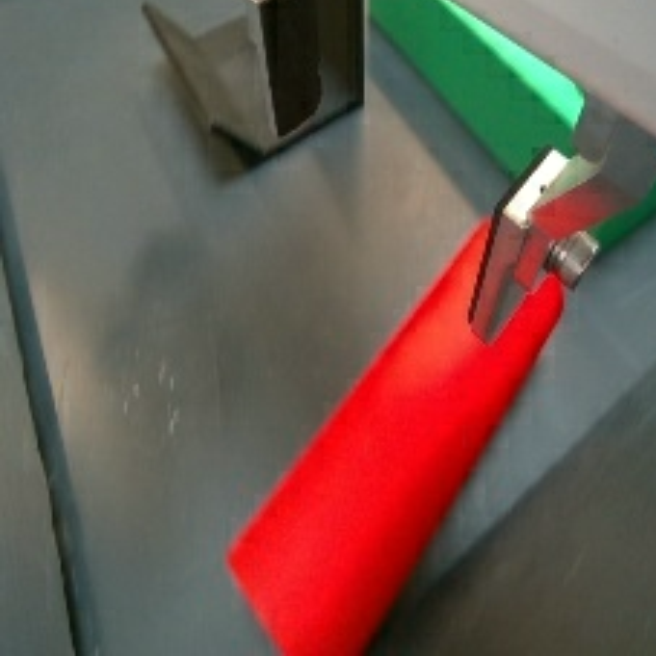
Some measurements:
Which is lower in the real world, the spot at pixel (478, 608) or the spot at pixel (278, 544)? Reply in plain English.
Of the spot at pixel (478, 608) and the spot at pixel (278, 544), the spot at pixel (478, 608) is lower.
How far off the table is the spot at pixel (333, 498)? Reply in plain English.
Measured up from the table, the spot at pixel (333, 498) is at 4.6 cm.
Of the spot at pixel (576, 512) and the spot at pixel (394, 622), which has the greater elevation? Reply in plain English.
The one that's higher is the spot at pixel (576, 512).
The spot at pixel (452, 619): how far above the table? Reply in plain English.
The spot at pixel (452, 619) is 2.1 cm above the table.
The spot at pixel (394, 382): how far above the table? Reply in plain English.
Measured up from the table, the spot at pixel (394, 382) is at 4.4 cm.
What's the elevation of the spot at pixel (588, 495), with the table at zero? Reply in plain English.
Relative to the table, the height of the spot at pixel (588, 495) is 2.5 cm.
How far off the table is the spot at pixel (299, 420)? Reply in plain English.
Relative to the table, the height of the spot at pixel (299, 420) is 0.0 cm.
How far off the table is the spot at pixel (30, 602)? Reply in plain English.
Measured up from the table, the spot at pixel (30, 602) is at 1.8 cm.
